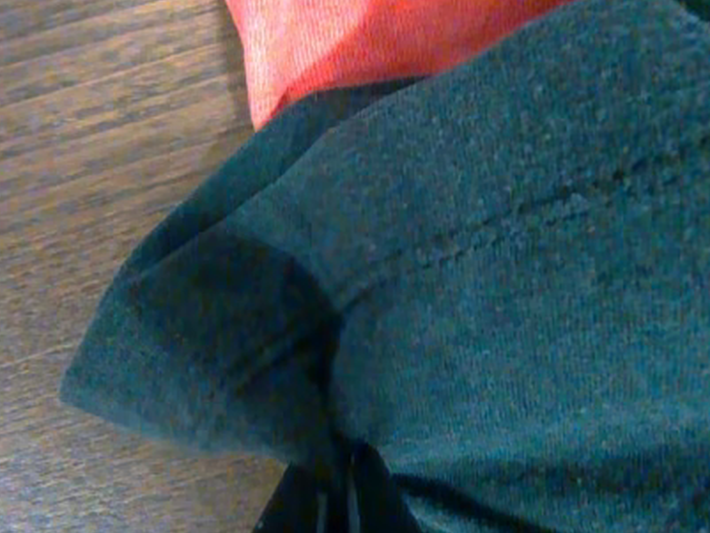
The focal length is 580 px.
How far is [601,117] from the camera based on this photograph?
85 mm

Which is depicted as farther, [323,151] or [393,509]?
[323,151]

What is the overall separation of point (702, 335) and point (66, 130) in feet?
0.356

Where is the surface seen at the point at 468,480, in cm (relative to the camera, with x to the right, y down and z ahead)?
(1.9, 3.6, 9.7)

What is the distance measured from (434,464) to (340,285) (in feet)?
0.110

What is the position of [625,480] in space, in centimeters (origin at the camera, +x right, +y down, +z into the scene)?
(4.4, 3.5, 9.5)

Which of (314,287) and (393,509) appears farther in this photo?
(314,287)

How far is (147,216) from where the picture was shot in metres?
0.100

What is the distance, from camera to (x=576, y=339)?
0.087 m

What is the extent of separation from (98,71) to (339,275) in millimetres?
56

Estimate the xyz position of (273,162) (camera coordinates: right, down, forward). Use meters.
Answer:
(-0.014, -0.017, 0.096)

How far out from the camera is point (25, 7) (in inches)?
3.91

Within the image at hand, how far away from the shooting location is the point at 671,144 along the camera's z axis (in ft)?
0.275

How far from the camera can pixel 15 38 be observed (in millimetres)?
99

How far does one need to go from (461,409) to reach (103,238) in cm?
6.7

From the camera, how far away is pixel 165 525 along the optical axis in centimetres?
9.9

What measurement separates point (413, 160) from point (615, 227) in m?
0.031

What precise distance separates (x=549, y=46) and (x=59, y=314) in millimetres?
91

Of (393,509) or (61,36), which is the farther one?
(61,36)

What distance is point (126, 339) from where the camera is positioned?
94 millimetres

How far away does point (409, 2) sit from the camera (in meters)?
0.097
